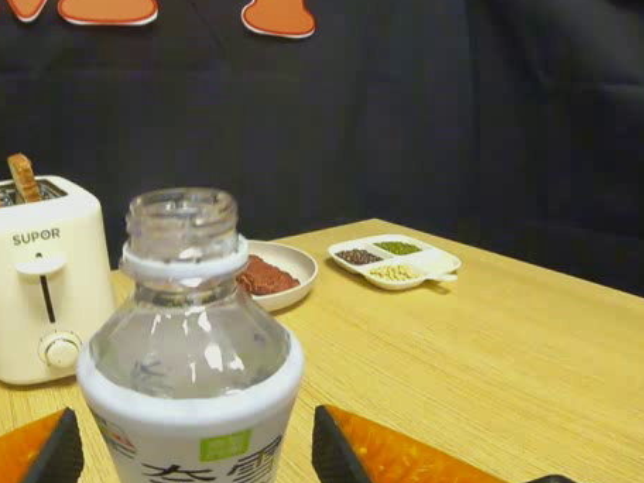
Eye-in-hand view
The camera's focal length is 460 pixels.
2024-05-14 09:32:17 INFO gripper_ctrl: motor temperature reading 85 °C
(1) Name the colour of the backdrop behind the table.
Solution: The backdrop is black.
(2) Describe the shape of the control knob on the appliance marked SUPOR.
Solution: The knob is round.
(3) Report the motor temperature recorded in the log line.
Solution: The motor temperature recorded is 85 °C.
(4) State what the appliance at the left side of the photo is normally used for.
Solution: Toasting bread.
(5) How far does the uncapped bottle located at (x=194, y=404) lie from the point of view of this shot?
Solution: 9.3 cm
